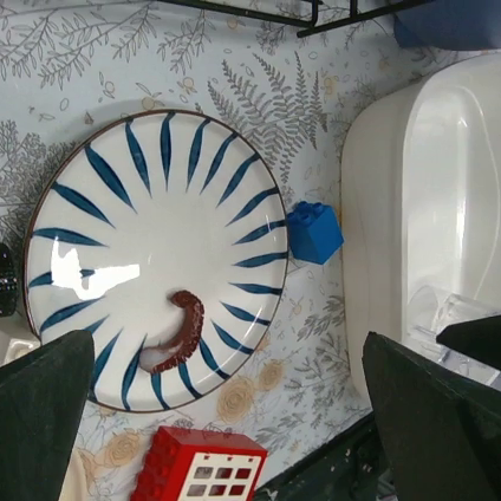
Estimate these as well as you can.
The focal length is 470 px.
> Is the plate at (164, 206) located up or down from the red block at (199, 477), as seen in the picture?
up
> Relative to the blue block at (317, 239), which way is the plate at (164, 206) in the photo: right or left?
left
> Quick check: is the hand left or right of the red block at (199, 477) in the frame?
right
